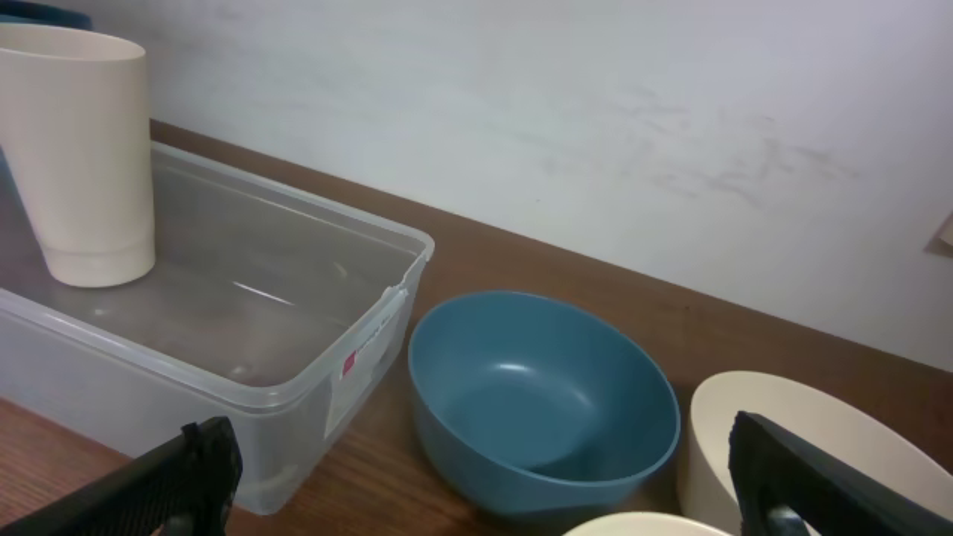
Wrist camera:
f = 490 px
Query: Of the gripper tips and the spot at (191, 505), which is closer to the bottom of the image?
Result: The spot at (191, 505) is nearer the bottom of the image than the gripper tips.
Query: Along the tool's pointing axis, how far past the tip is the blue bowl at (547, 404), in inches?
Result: Roughly 8.4 inches.
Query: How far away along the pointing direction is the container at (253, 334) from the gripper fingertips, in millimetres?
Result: 236 millimetres more.
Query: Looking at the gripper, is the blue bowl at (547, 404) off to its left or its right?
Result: Right, I think.
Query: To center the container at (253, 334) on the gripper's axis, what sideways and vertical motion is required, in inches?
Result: To center the container at (253, 334) on the tool axis, the gripper moves 6.5 inches left and 5.0 inches down.
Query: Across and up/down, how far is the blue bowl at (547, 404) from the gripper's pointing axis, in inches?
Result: It's 2.1 inches right and 6.8 inches down in the gripper's frame.
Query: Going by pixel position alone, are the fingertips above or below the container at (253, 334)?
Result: In the frame, the fingertips are below the container at (253, 334).
